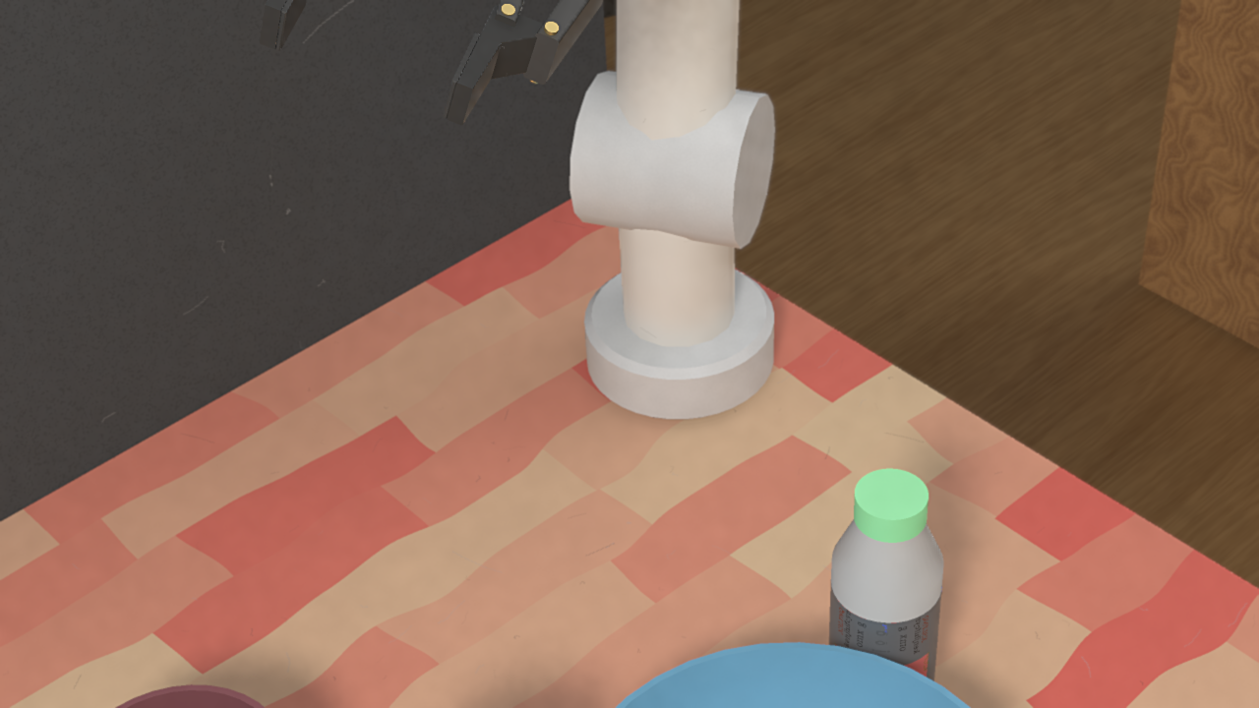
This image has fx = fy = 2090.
From the camera's point of view, how much farther is pixel (x=380, y=291) than pixel (x=1065, y=544)?
Options: 1.9 centimetres | 15.3 centimetres | 7.7 centimetres | 3.9 centimetres

15.3 centimetres

How far into the scene is pixel (x=611, y=304), counting from the camera?
Options: 857.4 centimetres | 218.3 centimetres | 110.2 centimetres | 432.7 centimetres

110.2 centimetres

What distance is there between the bottle near (x=888, y=574) and pixel (x=611, y=304)?
Options: 29.5 centimetres | 13.7 centimetres

29.5 centimetres

Is the camera closer to pixel (x=482, y=214) than to the bottle near (x=888, y=574)?
Options: Yes | No

No

